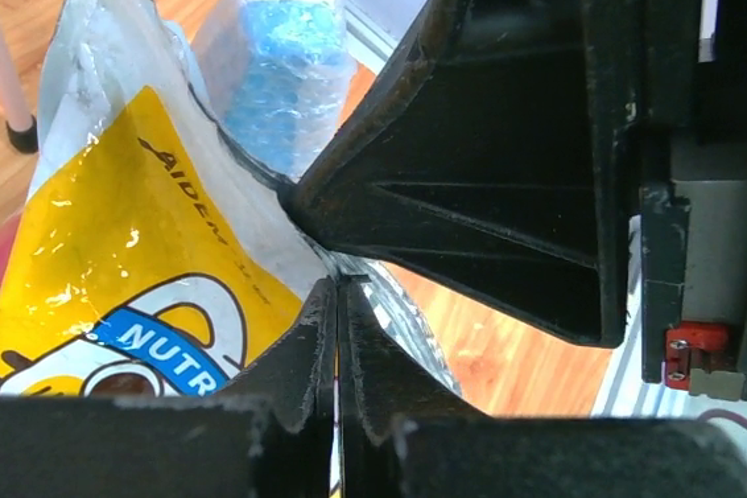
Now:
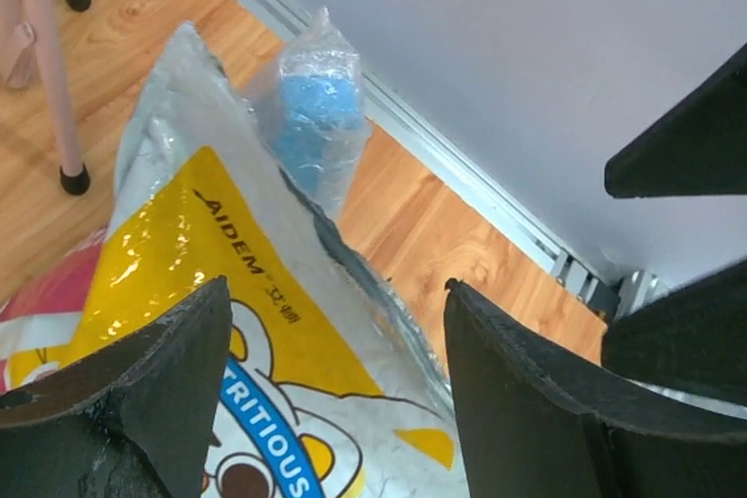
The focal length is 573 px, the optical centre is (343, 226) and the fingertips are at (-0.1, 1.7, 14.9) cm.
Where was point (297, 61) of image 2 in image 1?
out of view
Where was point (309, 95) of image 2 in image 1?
[278, 23]
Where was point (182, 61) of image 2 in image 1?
out of view
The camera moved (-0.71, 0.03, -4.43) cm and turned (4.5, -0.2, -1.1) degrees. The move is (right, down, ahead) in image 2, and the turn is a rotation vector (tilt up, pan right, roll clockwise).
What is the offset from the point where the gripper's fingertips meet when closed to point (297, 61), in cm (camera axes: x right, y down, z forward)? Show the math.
Same point in image 1: out of view, so can't triangulate
Depth by eye ≈ 27.8 cm
Right of the camera = (x - centre x) × depth / focal length = (297 - 343) × 27.8 / 573 = -2.2 cm
Down from the camera = (y - centre y) × depth / focal length = (61 - 226) × 27.8 / 573 = -8.0 cm
From the fingertips = (right, down, depth) - fingertips = (-2.2, -8.0, 27.8) - (-0.1, 1.7, 14.9) = (-2.1, -9.7, 12.9) cm
Between the fingers? no
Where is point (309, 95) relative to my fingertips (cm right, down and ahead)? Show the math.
Same point in image 1: (278, 23)
Lens distortion: small
Corrected for the turn = (278, 23) rotated by (-4.5, 0.2, 1.1) degrees = (285, 71)
Shift in x = 285 - 309 = -24 px
Pixels from centre = 285 - 343 = -58 px
Depth = (focal length × move right - pixels from centre × move ahead) / shift = (573 × (-0.71) - (-58) × (-4.43)) / (-24) = (-406.83 - 256.94) / (-24) = -663.77 / (-24) = 27.7 cm
Right of the camera = (x - centre x) × depth / focal length = (309 - 343) × 27.7 / 573 = -1.6 cm
Down from the camera = (y - centre y) × depth / focal length = (95 - 226) × 27.7 / 573 = -6.3 cm
From the fingertips = (right, down, depth) - fingertips = (-1.6, -6.3, 27.7) - (-0.1, 1.7, 14.9) = (-1.5, -8.0, 12.8) cm
Between the fingers? no
